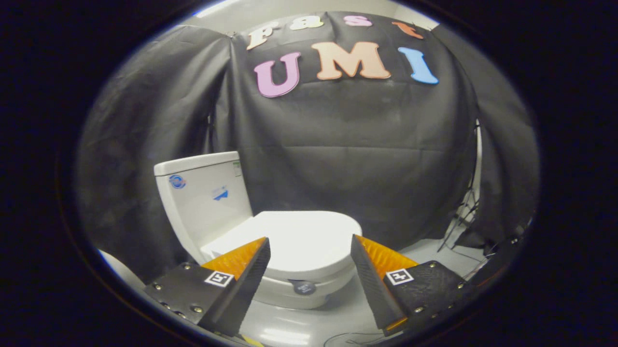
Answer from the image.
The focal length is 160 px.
Let me know the depth of the grey floor located at (425, 253). Reply in plain English.
I'd estimate 25.0 inches.
Is the point at (309, 84) nearer the camera than the point at (234, 127) is? Answer yes or no.
Yes.
Would you say the point at (351, 183) lies more than 32 inches from where the camera is? Answer yes or no.
No.
is the point at (406, 190) closer than 10 inches to the camera
Answer yes or no.
No.
Depth reading at the point at (433, 173)? Reply in plain English.
Depth: 21.0 inches.
is the point at (194, 118) closer than 40 inches to the camera
Answer yes or no.
Yes.
